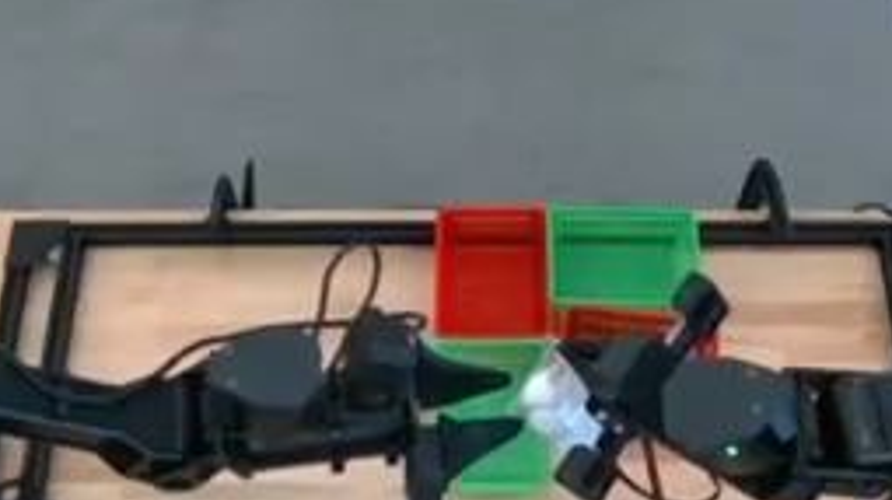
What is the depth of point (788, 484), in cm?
73.4
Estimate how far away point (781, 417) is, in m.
0.681
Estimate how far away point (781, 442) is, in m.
0.701
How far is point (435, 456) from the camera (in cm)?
76.3
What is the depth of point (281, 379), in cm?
72.4
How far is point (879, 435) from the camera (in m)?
0.700
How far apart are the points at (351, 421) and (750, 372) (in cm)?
28.5
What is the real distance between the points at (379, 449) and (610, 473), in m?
0.168
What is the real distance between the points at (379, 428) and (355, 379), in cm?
4.0
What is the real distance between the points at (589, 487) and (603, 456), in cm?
2.5
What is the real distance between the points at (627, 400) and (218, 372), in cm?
26.9
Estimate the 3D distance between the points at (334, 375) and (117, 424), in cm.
15.7
